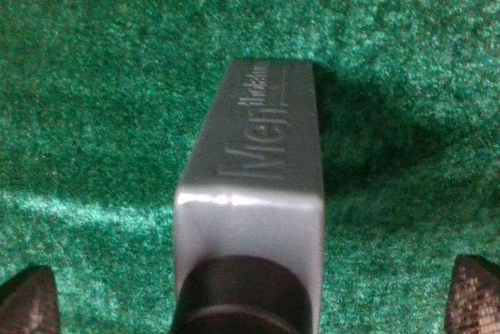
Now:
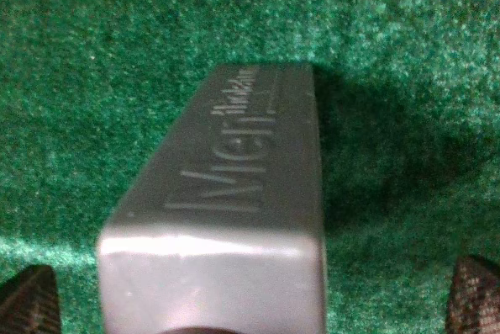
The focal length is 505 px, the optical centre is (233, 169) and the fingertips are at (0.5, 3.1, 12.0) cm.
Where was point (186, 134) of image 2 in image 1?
[222, 120]
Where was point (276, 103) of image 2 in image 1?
[287, 97]
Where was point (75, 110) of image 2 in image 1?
[111, 91]
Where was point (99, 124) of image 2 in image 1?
[131, 103]
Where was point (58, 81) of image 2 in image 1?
[98, 65]
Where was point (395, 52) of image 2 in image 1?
[379, 56]
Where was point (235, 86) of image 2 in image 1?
[253, 80]
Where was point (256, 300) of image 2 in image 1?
[281, 238]
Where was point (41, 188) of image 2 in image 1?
[77, 155]
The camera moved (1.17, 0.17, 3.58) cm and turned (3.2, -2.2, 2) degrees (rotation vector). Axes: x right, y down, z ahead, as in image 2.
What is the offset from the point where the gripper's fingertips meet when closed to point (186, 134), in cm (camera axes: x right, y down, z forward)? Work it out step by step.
In image 1: (222, 120)
Lens distortion: small
Corrected for the turn = (222, 120) rotated by (-3.2, 2.2, -2) degrees = (240, 148)
Shift in x = 240 - 186 = 54 px
Pixels from centre = 240 - 233 = 7 px
Depth = (focal length * move right - pixels from centre * move ahead) / shift = (505 * 1.17 - 7 * 3.58) / 54 = (590.85 - 25.06) / 54 = 565.79 / 54 = 10.5 cm
Right of the camera = (x - centre x) * depth / focal length = (186 - 233) * 10.5 / 505 = -1.0 cm
Down from the camera = (y - centre y) * depth / focal length = (134 - 169) * 10.5 / 505 = -0.7 cm
Offset = (right, down, depth) - fingertips = (-1.0, -0.7, 10.5) - (0.5, 3.1, 12.0) = (-1.5, -3.8, -1.5) cm
If I closed now, would that point be between the fingertips? no
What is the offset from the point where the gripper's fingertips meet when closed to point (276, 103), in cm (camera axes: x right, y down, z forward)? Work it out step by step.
In image 1: (287, 97)
Lens distortion: small
Corrected for the turn = (287, 97) rotated by (-3.2, 2.2, -2) degrees = (304, 123)
Shift in x = 304 - 276 = 28 px
Pixels from centre = 304 - 233 = 71 px
Depth = (focal length * move right - pixels from centre * move ahead) / shift = (505 * 1.17 - 71 * 3.58) / 28 = (590.85 - 254.18) / 28 = 336.67 / 28 = 12.0 cm
Right of the camera = (x - centre x) * depth / focal length = (276 - 233) * 12.0 / 505 = 1.0 cm
Down from the camera = (y - centre y) * depth / focal length = (103 - 169) * 12.0 / 505 = -1.6 cm
Offset = (right, down, depth) - fingertips = (1.0, -1.6, 12.0) - (0.5, 3.1, 12.0) = (0.5, -4.7, 0.0) cm
If I closed now, would that point be between the fingertips? no
